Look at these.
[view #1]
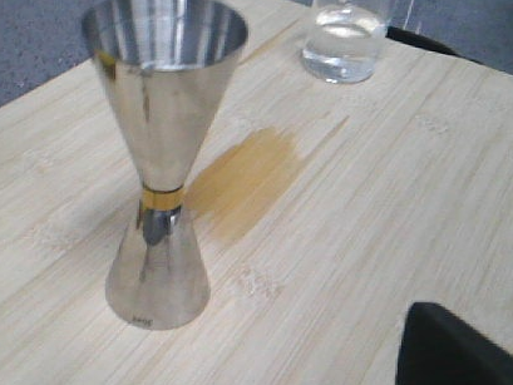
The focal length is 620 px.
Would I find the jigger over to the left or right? left
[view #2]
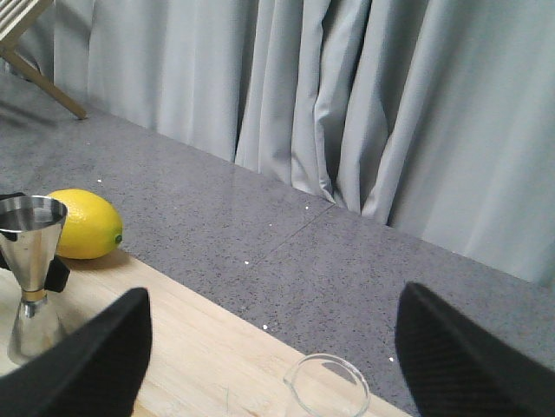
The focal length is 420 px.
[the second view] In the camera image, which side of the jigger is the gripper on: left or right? right
